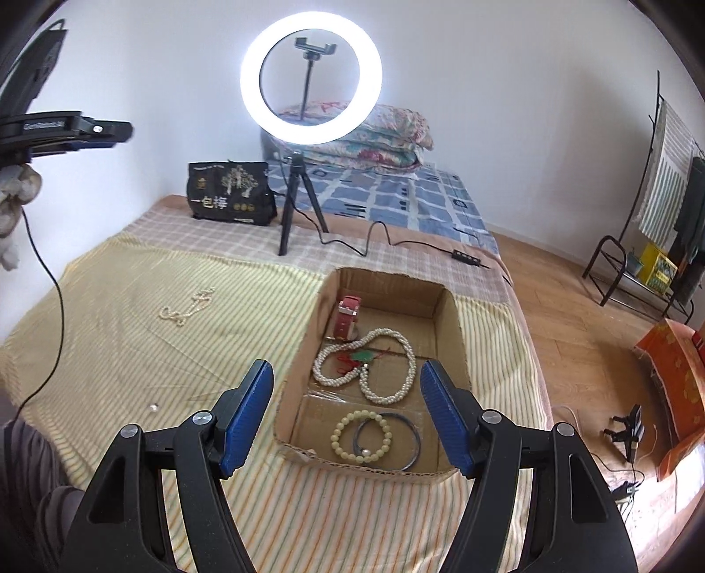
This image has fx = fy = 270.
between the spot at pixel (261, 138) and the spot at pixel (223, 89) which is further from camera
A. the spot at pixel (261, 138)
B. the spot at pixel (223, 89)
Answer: A
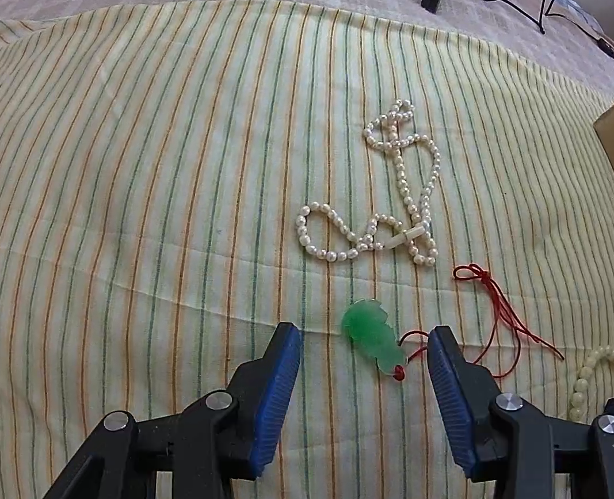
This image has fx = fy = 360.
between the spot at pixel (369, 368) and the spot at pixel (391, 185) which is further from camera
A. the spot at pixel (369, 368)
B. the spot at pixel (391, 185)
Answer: B
